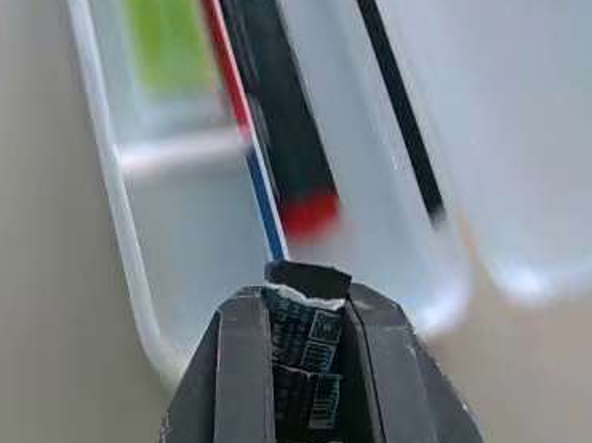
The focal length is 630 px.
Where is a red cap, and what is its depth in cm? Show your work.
Position in the image: (311, 215)
Edges: (282, 220), (337, 209)
Size in the image = sqrt((337 - 282)^2 + (220 - 209)^2) = 56 px
Physical size ≈ 1.5 cm
Distance from the camera = focal length * physical size / size in the image = 630 * 1.5 / 56 = 16.9 cm
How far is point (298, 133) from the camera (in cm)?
16.8
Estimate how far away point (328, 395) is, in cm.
11.6
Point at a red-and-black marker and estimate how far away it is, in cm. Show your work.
Position in the image: (268, 67)
Edges: (236, 66), (292, 50)
Size in the image = sqrt((292 - 236)^2 + (66 - 50)^2) = 58 px
Physical size ≈ 1.6 cm
Distance from the camera = focal length * physical size / size in the image = 630 * 1.6 / 58 = 17.4 cm
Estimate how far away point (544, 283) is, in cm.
18.9
